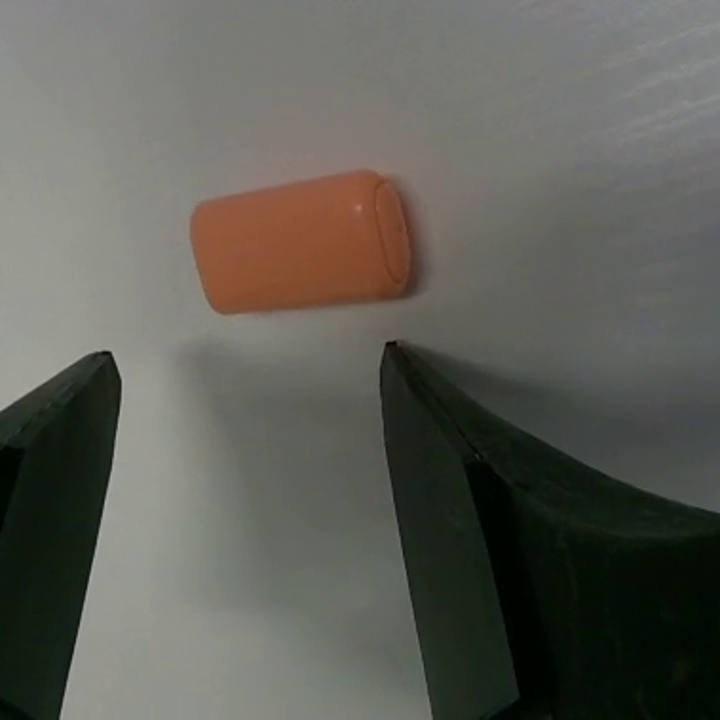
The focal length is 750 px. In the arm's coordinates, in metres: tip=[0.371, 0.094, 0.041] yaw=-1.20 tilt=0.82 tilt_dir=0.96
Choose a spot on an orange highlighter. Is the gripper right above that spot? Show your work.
Orange highlighter: pixel (320, 240)
Where the gripper would land: (286, 345)
Error right in the image ≈ 0.017 m
Error up in the image ≈ 0.027 m
Image right, in the arm's axes = (cos(yaw), sin(yaw)) = (cos(-1.20), sin(-1.20)) = (0.362, -0.932)
Image up, in the arm's axes = (-sin(yaw), cos(yaw)) = (0.932, 0.362)
Move = error right × image right + error up × image up = 0.017 × (0.362, -0.932) + 0.027 × (0.932, 0.362) = (0.031, -0.006) m
New position = tip + move = (0.371, 0.094) + (0.031, -0.006) = (0.402, 0.088) m
Length of the move = √(0.031² + (-0.006)²) = 0.032 m
Lined up (within 0.02 m)? 0.032 ≥ 0.02, so no
